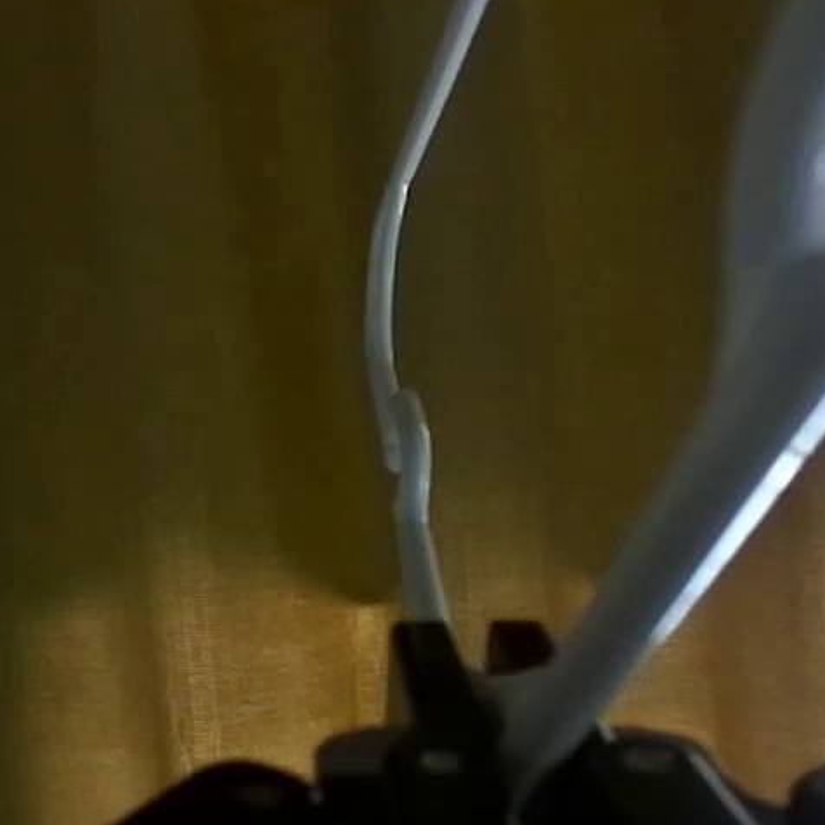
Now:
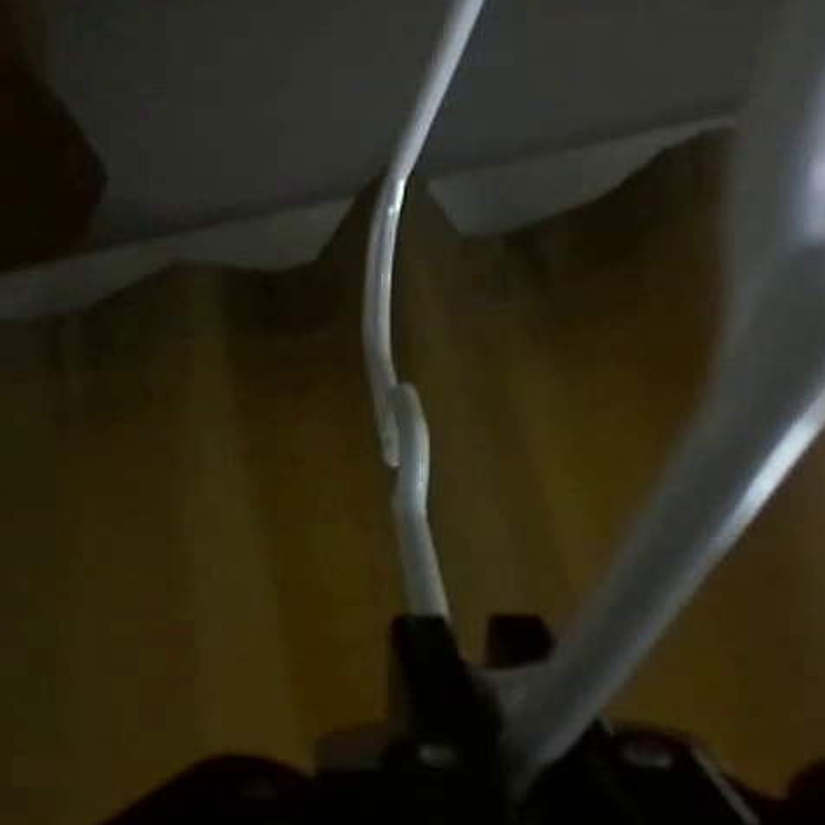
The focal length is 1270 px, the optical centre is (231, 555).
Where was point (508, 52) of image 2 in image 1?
out of view
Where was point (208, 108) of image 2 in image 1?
out of view
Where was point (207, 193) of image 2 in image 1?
out of view
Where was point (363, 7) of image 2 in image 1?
out of view
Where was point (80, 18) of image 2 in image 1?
out of view
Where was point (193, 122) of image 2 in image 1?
out of view
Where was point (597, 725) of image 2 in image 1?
on the gripper
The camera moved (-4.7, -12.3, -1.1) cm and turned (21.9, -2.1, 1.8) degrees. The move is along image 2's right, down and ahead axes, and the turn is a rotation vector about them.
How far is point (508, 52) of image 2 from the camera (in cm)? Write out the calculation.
In image 1: out of view, so can't triangulate
Estimated depth: about 141.5 cm
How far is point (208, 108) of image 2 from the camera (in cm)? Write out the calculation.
In image 1: out of view, so can't triangulate
Estimated depth: about 148.0 cm
